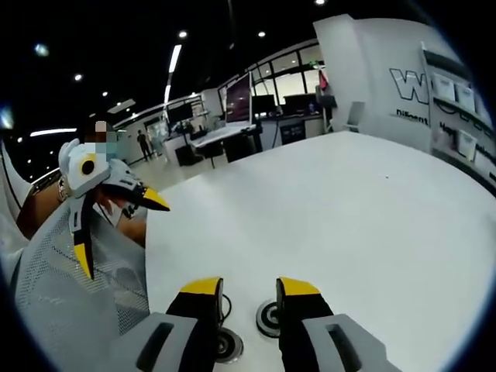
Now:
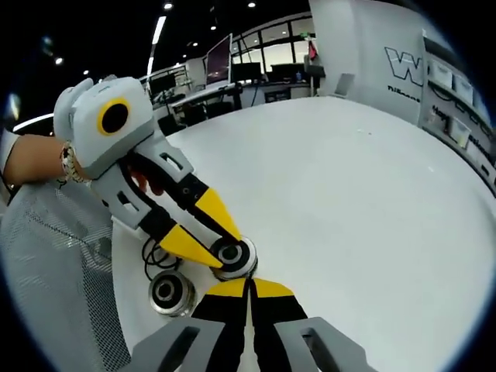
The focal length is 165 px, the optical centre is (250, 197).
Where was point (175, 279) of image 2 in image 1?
[227, 335]
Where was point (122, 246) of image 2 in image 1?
[160, 297]
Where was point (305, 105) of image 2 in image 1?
[322, 144]
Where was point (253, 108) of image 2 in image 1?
[273, 151]
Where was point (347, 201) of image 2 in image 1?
[368, 258]
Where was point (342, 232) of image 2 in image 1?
[363, 287]
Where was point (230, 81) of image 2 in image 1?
[251, 122]
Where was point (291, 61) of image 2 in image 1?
[302, 91]
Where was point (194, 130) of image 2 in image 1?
[219, 174]
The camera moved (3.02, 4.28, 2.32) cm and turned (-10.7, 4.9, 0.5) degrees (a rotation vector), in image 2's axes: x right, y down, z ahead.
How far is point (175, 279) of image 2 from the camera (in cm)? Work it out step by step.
In image 1: (227, 335)
Lens distortion: too large to triangulate
Depth ≈ 11.4 cm
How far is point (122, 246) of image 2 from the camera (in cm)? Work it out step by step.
In image 1: (160, 297)
Lens distortion: too large to triangulate
Depth ≈ 16.5 cm
